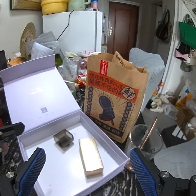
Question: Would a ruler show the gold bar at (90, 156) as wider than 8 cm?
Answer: No.

